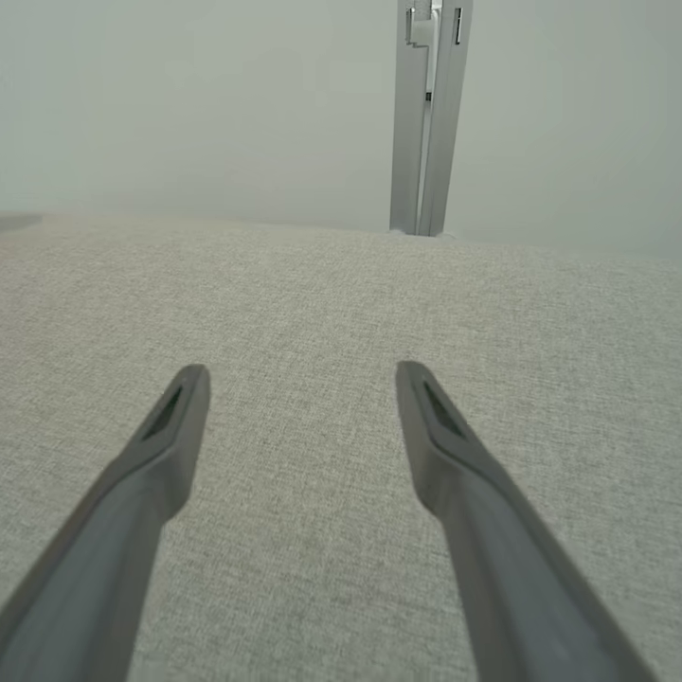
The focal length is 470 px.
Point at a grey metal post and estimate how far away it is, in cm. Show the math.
Pixel: (430, 114)
Edges: (394, 115), (457, 118)
Apparent size = sqrt((457 - 394)**2 + (118 - 115)**2) = 63 px
True size ~ 7.6 cm
Distance = focal length * true size / apparent size = 470 * 7.6 / 63 = 56.7 cm
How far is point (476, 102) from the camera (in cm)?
54.5
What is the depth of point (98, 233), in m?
0.411
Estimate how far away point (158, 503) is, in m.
0.080
